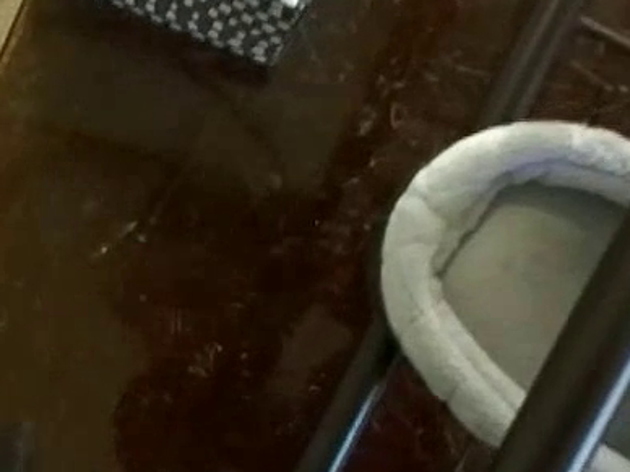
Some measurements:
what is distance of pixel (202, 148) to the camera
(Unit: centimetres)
It's 51.1cm away.
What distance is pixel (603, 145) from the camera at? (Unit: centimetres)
It's 34.2cm away.
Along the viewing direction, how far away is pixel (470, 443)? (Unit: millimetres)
Pixel (470, 443) sits about 525mm away.
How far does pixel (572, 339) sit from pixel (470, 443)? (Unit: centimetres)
Roughly 32.5cm in a straight line.
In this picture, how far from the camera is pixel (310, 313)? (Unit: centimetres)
51.8cm or so.
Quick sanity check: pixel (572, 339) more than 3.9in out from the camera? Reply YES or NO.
YES
